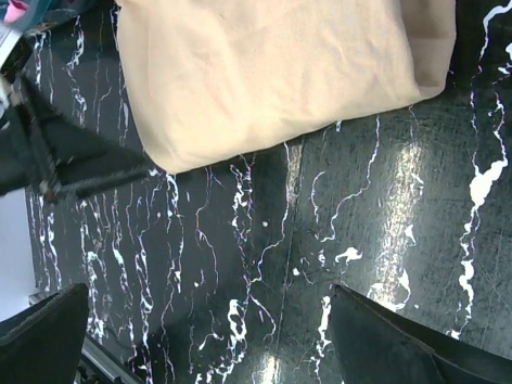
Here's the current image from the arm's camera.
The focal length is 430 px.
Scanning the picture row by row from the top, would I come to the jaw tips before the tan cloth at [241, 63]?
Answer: no
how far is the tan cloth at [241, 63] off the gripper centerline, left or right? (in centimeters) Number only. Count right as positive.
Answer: 2.4
